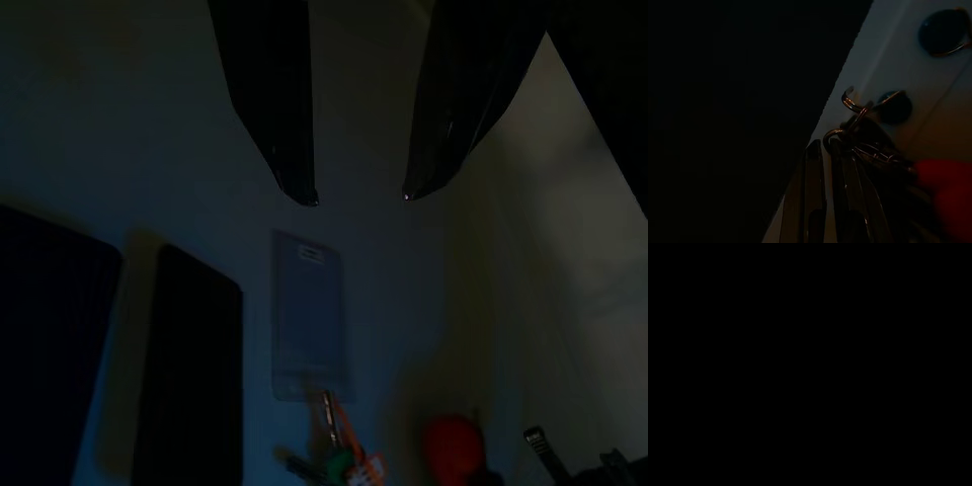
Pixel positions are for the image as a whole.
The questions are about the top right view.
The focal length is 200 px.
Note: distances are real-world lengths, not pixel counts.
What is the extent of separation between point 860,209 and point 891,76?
83mm

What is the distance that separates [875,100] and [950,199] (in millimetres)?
60

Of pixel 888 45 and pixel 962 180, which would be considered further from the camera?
pixel 888 45

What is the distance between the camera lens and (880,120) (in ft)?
0.378

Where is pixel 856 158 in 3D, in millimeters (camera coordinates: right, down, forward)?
(20, 16, 89)

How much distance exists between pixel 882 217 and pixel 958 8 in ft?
0.345

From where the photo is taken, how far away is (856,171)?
8.1 centimetres

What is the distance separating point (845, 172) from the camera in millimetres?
80

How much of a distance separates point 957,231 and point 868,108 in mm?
66

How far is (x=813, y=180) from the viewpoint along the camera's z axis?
78 millimetres

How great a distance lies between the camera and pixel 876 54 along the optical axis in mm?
122

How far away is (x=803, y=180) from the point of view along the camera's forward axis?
0.078 meters

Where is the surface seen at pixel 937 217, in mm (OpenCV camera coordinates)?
(52, 38, 83)

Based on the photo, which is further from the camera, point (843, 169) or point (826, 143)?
point (826, 143)

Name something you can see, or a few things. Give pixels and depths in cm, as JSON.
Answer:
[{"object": "end hook", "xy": [851, 103], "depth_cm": 11.5}]

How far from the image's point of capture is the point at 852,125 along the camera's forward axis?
108 mm

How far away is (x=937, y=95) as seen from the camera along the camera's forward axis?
0.346 ft

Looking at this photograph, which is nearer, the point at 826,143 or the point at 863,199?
the point at 863,199
